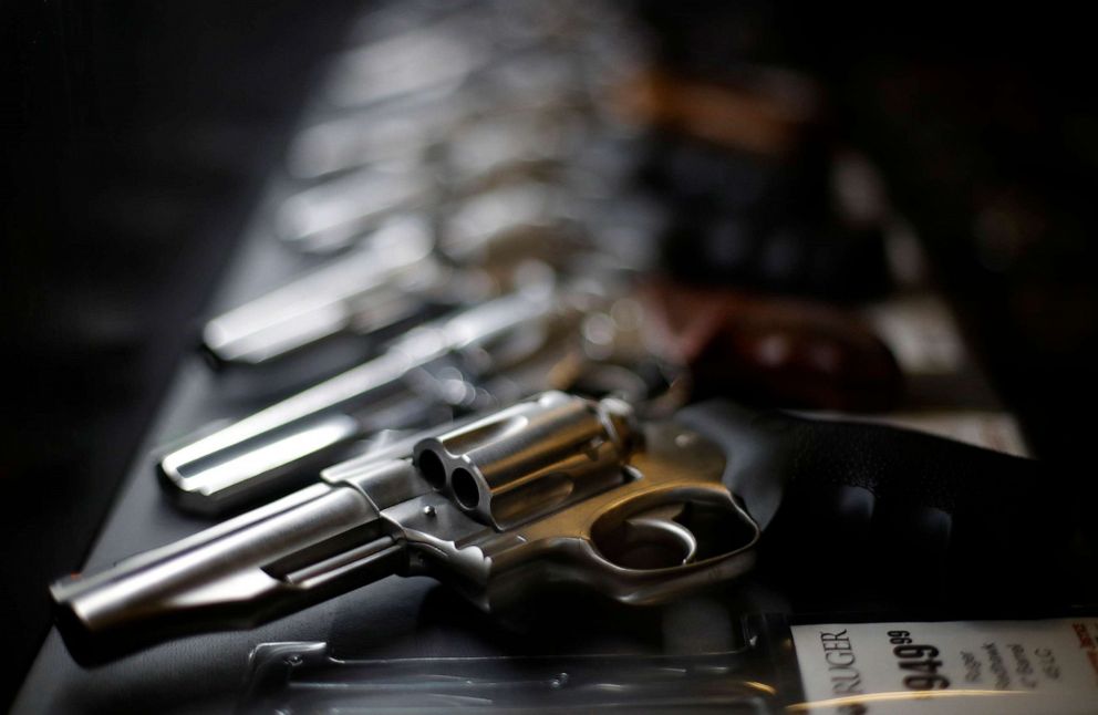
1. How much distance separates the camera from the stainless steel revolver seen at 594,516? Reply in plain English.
The stainless steel revolver seen at 594,516 sits about 358 mm away.
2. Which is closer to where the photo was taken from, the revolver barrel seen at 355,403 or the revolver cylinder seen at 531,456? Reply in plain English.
Going with the revolver cylinder.
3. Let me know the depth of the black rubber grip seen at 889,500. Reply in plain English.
351 mm.
